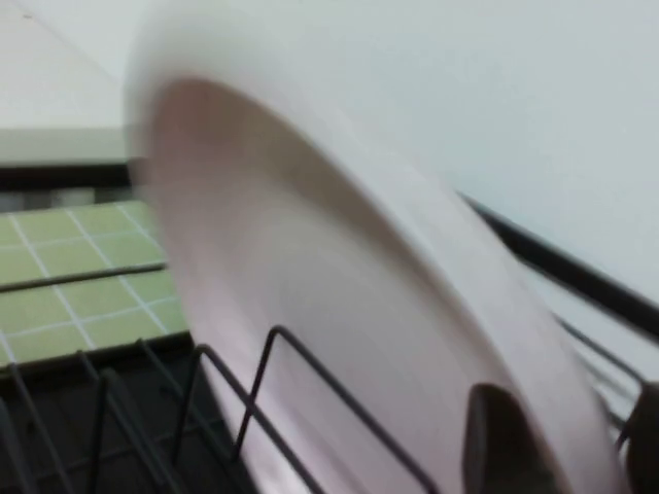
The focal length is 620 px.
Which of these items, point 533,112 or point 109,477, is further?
point 533,112

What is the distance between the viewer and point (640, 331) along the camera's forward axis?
25.2cm

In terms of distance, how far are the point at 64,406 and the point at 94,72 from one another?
52.0 centimetres

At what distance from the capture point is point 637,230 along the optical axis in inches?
9.87

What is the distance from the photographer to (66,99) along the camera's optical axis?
60.5 cm

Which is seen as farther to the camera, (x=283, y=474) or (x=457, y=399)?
(x=283, y=474)

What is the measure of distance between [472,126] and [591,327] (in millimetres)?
111

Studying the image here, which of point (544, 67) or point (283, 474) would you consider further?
point (544, 67)

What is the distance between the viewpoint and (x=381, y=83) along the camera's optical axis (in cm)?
35.2

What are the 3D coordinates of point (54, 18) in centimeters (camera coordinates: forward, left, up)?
(80.8, 35.0, 31.2)

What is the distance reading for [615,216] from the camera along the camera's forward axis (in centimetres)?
25.7

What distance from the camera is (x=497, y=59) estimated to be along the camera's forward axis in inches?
11.41

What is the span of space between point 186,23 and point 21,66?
0.825 feet

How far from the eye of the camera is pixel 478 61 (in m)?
0.298

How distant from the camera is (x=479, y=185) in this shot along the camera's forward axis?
12.22 inches

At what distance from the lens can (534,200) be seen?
0.286m

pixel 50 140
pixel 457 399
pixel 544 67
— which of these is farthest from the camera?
pixel 50 140

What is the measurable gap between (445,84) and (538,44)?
5.4 centimetres

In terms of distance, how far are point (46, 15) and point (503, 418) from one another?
0.895m

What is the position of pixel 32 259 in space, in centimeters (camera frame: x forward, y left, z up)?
(34.6, 16.2, 0.0)

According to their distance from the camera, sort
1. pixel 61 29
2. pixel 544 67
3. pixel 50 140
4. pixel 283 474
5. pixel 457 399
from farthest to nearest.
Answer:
pixel 61 29
pixel 50 140
pixel 544 67
pixel 283 474
pixel 457 399

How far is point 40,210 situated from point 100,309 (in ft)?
0.357

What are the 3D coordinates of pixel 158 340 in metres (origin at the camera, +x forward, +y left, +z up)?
(0.302, 0.081, -0.038)
